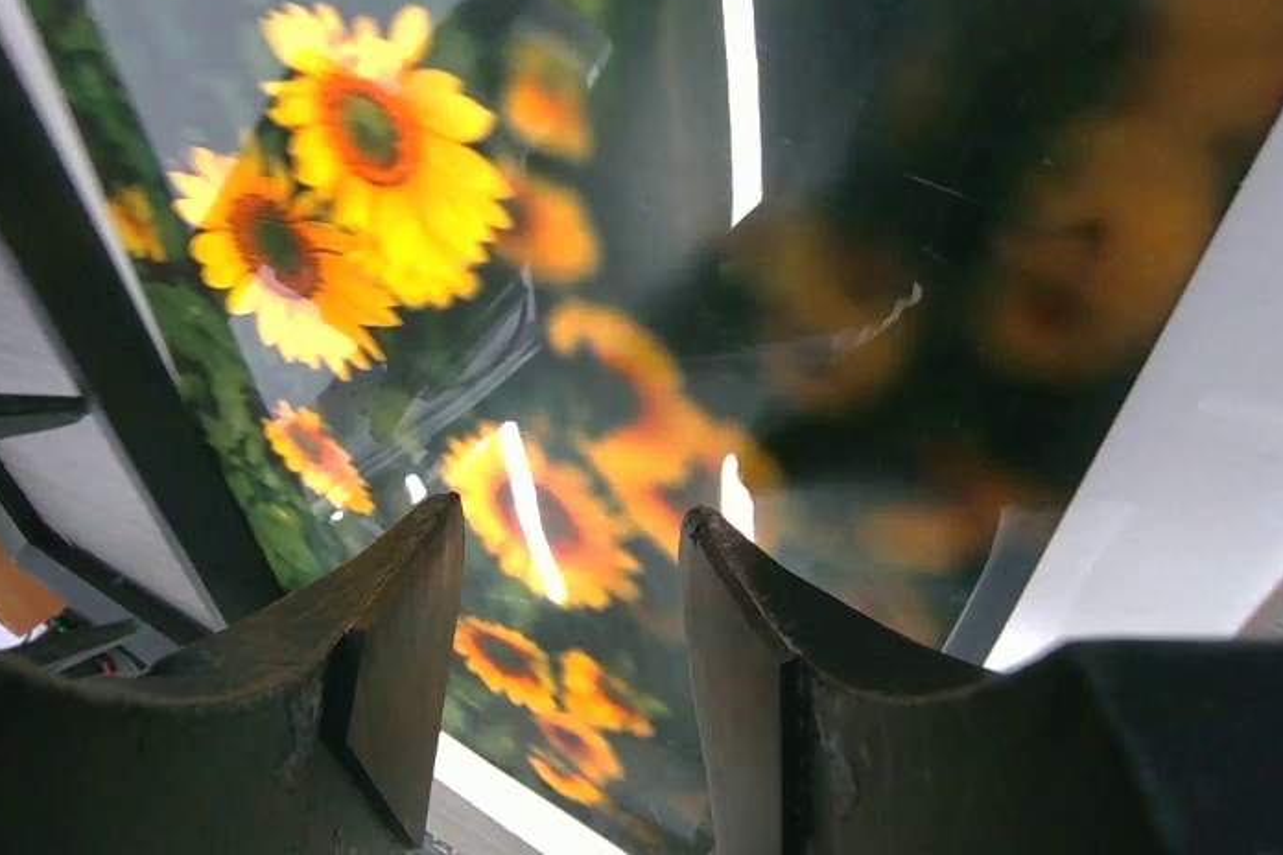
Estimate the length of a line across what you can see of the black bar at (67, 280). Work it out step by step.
Real size ~ 2.5 cm
Edges: (37, 299), (110, 256)
Apparent size = sqrt((110 - 37)**2 + (299 - 256)**2) = 85 px
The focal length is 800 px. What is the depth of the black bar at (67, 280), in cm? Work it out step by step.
Depth = focal length * real size / apparent size = 800 * 2.5 / 85 = 23.5 cm
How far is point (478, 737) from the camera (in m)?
0.300
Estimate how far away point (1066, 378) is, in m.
0.105
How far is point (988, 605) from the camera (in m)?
0.133
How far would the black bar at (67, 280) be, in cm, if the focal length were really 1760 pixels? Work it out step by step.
Depth = focal length * real size / apparent size = 1760 * 2.5 / 85 = 51.8 cm
